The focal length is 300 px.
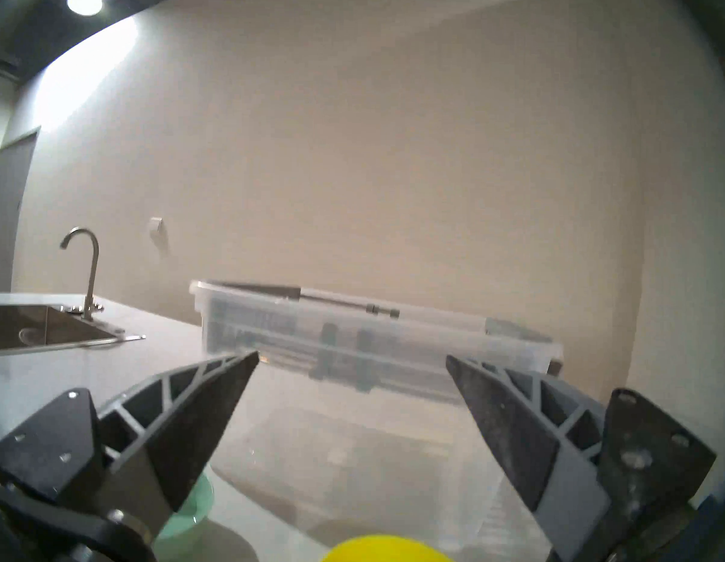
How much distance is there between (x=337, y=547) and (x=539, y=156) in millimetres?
1342

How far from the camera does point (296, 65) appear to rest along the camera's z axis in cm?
128.4

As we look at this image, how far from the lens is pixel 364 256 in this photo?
120.5cm

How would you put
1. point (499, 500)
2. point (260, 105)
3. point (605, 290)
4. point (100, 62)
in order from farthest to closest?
1. point (100, 62)
2. point (260, 105)
3. point (605, 290)
4. point (499, 500)

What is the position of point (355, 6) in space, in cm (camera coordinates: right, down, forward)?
(-2.9, -134.8, 122.8)

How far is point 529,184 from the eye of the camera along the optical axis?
42.97 inches

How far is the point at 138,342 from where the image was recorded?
734mm

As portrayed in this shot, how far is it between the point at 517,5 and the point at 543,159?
2.625 feet

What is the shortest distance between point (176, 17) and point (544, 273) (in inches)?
102.06

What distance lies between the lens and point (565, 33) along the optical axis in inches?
40.95

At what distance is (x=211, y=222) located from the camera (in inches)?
52.97

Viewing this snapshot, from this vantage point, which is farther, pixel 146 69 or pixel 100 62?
pixel 100 62

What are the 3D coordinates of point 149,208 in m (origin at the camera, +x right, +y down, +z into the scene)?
(-1.137, -0.387, 1.430)

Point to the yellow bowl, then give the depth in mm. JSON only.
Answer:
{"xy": [389, 557], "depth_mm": 216}

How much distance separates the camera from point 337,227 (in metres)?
1.23

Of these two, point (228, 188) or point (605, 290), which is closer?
point (605, 290)

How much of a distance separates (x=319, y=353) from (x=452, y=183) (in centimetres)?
105.6

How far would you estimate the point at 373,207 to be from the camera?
1.20m
